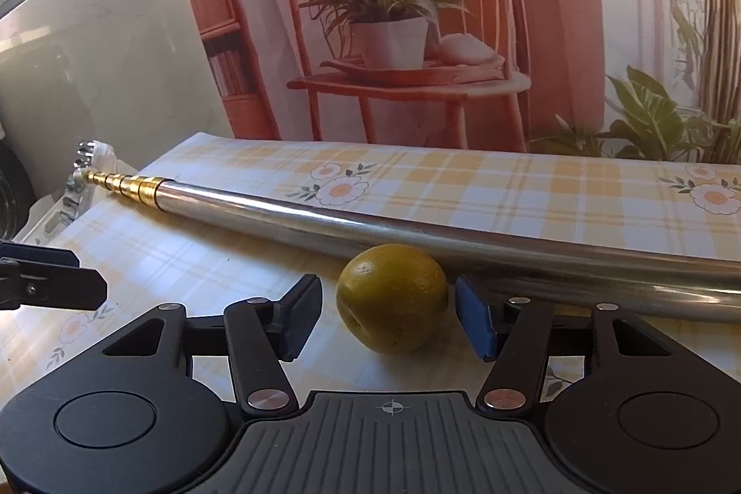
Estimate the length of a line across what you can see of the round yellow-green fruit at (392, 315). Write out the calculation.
Actual span ~ 4.6 cm
Edges: (392, 244), (392, 355)
Span in pixels = 355 - 244 = 111 px
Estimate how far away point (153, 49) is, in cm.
101.1
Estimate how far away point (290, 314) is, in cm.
10.0
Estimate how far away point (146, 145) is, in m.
1.126
